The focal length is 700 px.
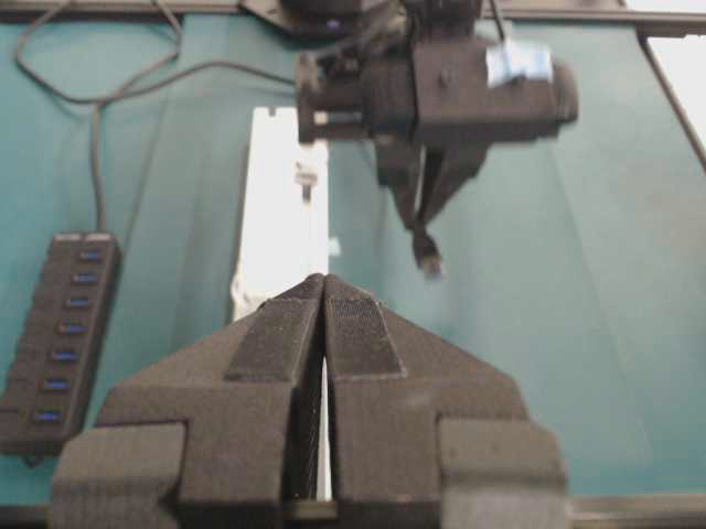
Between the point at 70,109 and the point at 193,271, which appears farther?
the point at 70,109

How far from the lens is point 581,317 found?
0.484m

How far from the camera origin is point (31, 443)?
39.9 centimetres

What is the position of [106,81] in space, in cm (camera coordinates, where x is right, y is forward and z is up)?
(-21.8, 65.8, 16.8)

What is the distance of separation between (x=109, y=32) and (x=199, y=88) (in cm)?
14.3

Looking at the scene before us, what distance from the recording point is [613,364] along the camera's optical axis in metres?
0.459

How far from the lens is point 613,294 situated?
49.9cm

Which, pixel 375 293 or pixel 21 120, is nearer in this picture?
pixel 375 293

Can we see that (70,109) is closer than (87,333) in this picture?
No

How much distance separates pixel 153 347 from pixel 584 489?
278mm

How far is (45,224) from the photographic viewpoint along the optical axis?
53.4 centimetres

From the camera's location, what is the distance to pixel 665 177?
0.585 metres

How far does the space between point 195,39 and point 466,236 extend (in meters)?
0.357

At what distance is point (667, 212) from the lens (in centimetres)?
55.7

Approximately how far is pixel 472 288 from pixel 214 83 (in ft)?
1.052

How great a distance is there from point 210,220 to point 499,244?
0.722ft

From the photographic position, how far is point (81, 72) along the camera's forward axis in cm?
66.6

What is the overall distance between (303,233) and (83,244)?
15.6cm

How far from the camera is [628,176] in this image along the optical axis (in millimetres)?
583

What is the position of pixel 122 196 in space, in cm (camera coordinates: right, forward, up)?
(-17.0, 55.4, 5.0)

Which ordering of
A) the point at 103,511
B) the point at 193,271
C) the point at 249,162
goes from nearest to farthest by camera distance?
the point at 103,511 → the point at 193,271 → the point at 249,162

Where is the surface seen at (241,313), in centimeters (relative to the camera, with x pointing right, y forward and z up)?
(-6.1, 44.0, -3.3)

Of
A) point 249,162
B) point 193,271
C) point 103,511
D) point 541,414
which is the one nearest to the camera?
point 103,511
